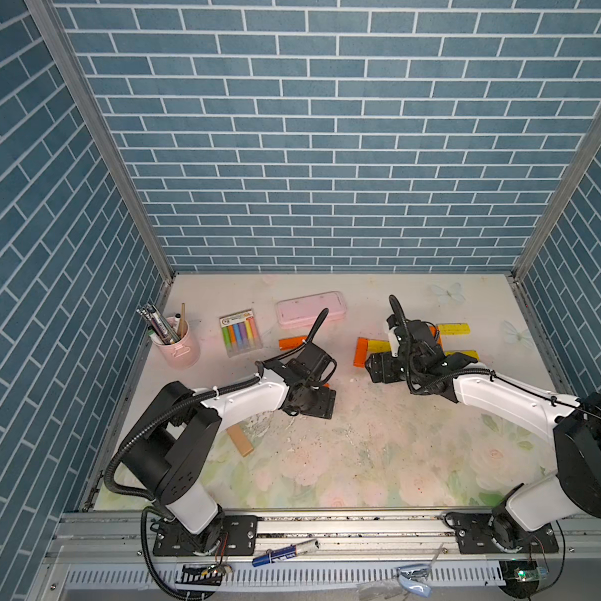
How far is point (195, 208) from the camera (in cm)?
107.9
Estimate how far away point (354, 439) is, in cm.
88.3
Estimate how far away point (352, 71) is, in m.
0.804
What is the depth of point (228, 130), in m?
0.906
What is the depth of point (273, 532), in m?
0.767
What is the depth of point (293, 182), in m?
1.011
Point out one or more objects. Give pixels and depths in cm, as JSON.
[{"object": "pens in cup", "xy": [160, 328], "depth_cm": 93.2}, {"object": "pink pen cup", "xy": [184, 354], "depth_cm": 94.2}, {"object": "green lit circuit board", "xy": [522, 577], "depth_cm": 71.4}, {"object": "blue screwdriver on rail", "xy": [280, 554], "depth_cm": 71.7}, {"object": "aluminium front rail", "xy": [102, 548], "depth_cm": 74.0}, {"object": "clear plastic bag", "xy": [413, 577], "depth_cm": 69.7}]
